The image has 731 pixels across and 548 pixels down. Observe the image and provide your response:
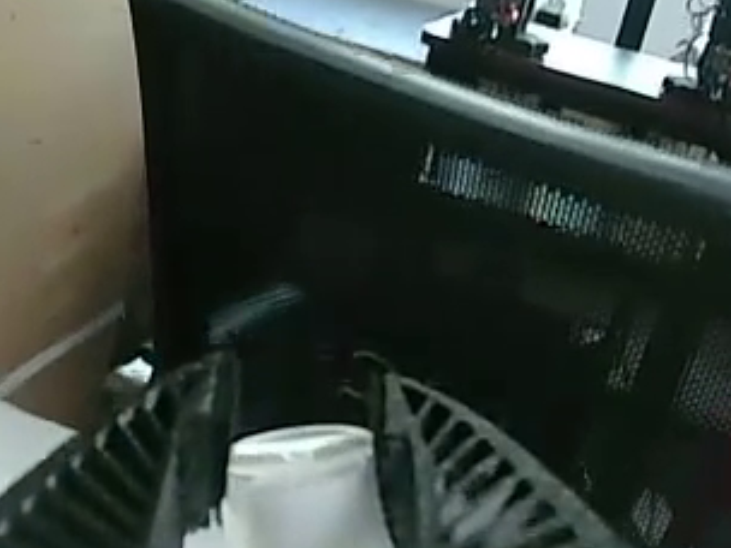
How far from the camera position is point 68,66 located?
3.359 feet

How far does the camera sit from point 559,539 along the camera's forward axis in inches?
3.93

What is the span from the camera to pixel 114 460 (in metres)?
0.11

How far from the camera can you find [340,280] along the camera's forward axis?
2.040 ft
